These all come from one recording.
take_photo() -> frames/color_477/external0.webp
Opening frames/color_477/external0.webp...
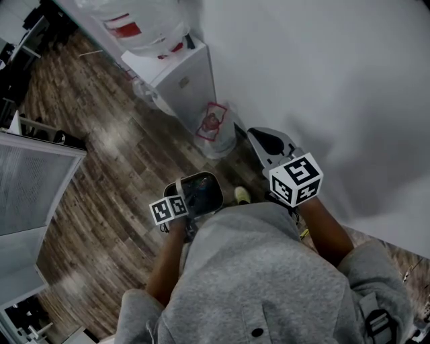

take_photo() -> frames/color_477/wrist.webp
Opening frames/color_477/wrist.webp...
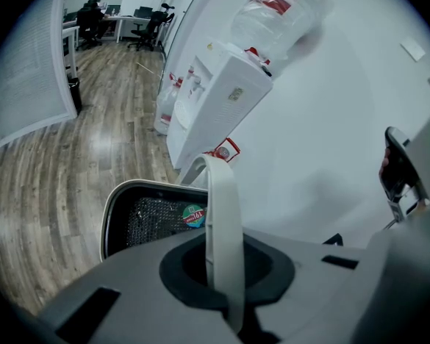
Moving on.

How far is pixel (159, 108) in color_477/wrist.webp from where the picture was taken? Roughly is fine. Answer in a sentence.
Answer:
Its depth is about 74 cm.
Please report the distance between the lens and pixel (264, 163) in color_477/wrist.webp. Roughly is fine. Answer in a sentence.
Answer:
I'd estimate 55 cm.
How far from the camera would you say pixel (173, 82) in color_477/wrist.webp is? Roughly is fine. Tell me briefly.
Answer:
Looks like 63 cm.
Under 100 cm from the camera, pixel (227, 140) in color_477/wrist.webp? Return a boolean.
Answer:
True
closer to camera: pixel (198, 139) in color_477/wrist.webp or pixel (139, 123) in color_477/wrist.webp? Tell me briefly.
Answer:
Should be pixel (198, 139) in color_477/wrist.webp.
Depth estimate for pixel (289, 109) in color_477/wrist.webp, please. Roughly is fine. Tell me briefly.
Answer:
Around 38 cm.
